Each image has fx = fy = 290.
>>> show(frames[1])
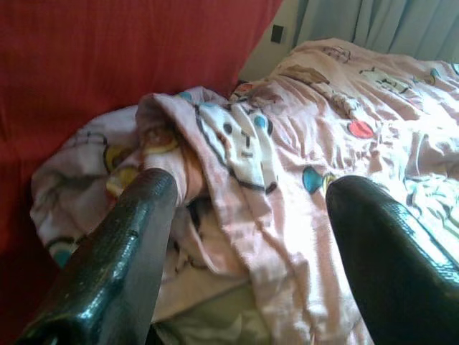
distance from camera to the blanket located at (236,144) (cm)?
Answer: The camera is 42.9 centimetres from the blanket located at (236,144).
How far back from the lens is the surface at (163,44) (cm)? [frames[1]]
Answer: I'd say 43.9 centimetres.
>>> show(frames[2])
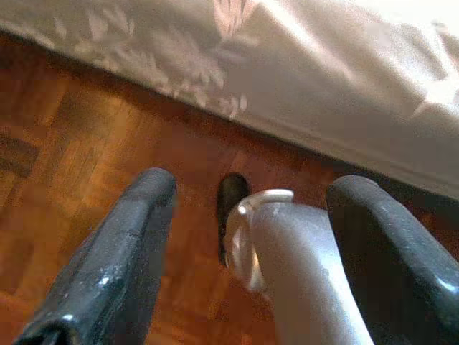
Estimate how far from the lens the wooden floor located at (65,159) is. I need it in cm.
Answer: The wooden floor located at (65,159) sits about 65.1 centimetres away.
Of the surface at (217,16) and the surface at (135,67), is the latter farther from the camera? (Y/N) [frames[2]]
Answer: Y
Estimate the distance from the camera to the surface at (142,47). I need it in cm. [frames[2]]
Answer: Roughly 34.1 centimetres from the viewpoint.
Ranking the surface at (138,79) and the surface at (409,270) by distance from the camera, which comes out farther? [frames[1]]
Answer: It's the surface at (138,79).
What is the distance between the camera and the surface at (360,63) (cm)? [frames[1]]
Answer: Roughly 113.5 centimetres from the viewpoint.
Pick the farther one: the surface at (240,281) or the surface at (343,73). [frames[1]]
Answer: I think the surface at (343,73).
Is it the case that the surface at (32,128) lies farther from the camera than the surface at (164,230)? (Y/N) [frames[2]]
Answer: Y
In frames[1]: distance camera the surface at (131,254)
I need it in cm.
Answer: Looks like 6.1 centimetres.
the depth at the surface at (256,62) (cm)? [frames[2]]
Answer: Its depth is about 28.3 centimetres.
